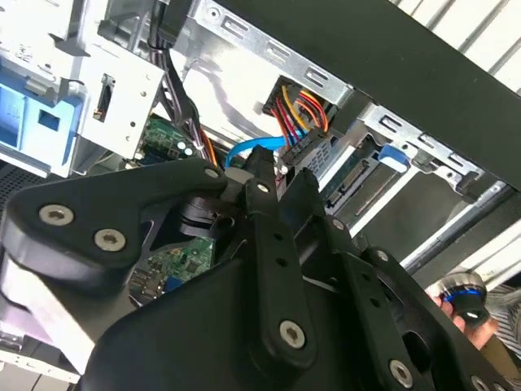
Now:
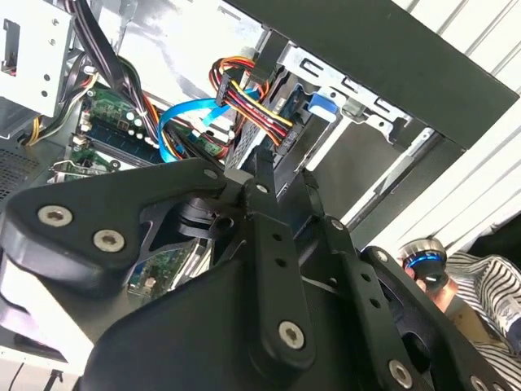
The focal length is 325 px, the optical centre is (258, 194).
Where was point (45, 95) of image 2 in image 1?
[129, 140]
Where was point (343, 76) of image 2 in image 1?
[421, 133]
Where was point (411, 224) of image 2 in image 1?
hidden
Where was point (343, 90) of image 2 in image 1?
[418, 144]
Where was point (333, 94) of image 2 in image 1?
[405, 146]
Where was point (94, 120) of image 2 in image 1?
[146, 148]
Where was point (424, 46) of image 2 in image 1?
[506, 107]
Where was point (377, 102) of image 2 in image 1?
[451, 156]
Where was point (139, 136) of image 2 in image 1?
hidden
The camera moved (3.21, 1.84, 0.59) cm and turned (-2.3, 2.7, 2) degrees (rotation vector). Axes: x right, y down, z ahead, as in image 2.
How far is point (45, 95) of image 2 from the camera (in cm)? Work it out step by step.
Same point in image 1: (129, 140)
Lens distortion: small
With the camera's turn undone = (129, 140) rotated by (2.3, -2.7, -2) degrees = (108, 130)
Disparity in x = 108 - 45 = 63 px
Pixels from centre = 108 - 258 = -150 px
Depth = (focal length * move right - pixels from centre * move ahead) / disparity = (325 * 3.21 - (-150) * 0.59) / 63 = (1043.25 - (-88.5)) / 63 = 1131.75 / 63 = 18.0 cm
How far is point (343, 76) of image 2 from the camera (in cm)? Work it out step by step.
Same point in image 1: (421, 133)
Lens distortion: small
With the camera's turn undone = (421, 133) rotated by (2.3, -2.7, -2) degrees = (401, 116)
Disparity in x = 401 - 343 = 58 px
Pixels from centre = 401 - 258 = 143 px
Depth = (focal length * move right - pixels from centre * move ahead) / disparity = (325 * 3.21 - 143 * 0.59) / 58 = (1043.25 - 84.37) / 58 = 958.88 / 58 = 16.5 cm
